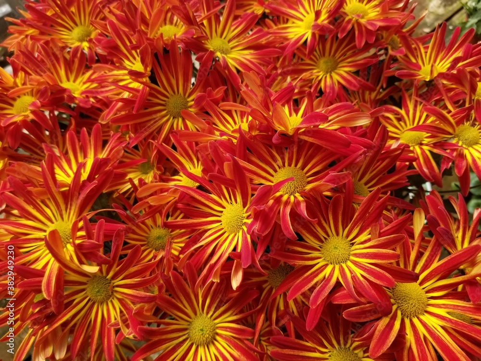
please estimate depth for the red and yellow flower at pixel (344, 253)
[inches] 7.1
How much is the width of the red and yellow flower at pixel (344, 253) in inches? 2.4
will need to grip the flower disc floret at pixel (410, 299), how wide is it
[inches] 0.6
